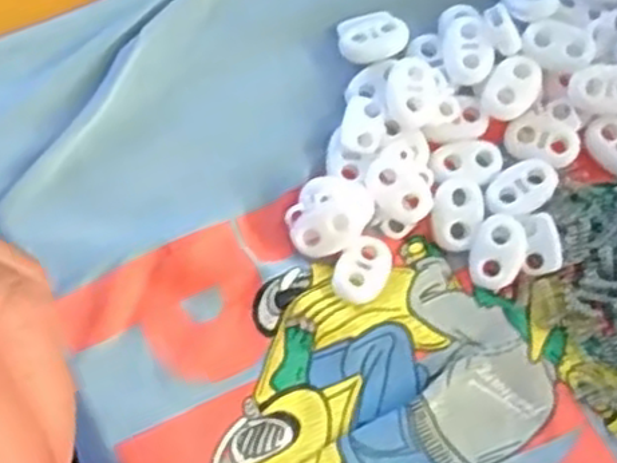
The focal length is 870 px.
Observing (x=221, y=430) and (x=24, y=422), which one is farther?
(x=221, y=430)

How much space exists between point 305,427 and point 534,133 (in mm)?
117

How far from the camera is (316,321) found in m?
0.256

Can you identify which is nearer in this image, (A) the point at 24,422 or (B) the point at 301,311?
(A) the point at 24,422

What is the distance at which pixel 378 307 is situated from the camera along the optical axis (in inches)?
10.22

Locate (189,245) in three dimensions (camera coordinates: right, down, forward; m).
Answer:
(-0.036, 0.004, 0.259)

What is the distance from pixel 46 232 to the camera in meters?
0.256

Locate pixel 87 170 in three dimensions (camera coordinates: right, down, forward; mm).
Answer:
(-68, -19, 263)

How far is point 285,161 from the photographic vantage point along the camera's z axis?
273mm

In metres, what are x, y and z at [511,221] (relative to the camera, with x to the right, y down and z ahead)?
(0.060, -0.003, 0.267)

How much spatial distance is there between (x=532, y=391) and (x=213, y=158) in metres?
0.118

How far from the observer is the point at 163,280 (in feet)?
0.841

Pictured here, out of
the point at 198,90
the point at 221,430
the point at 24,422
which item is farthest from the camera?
the point at 198,90

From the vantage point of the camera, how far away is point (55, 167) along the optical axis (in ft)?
0.863

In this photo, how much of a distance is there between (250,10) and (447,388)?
0.442 ft

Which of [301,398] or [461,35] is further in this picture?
[461,35]

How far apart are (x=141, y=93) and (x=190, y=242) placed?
0.052 metres

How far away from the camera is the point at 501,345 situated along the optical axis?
0.863 ft

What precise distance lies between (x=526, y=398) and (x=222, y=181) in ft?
0.366

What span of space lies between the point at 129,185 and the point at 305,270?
0.060 m

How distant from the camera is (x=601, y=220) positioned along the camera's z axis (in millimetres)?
277

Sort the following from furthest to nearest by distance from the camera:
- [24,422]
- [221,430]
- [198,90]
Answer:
1. [198,90]
2. [221,430]
3. [24,422]

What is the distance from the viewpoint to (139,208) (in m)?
0.261
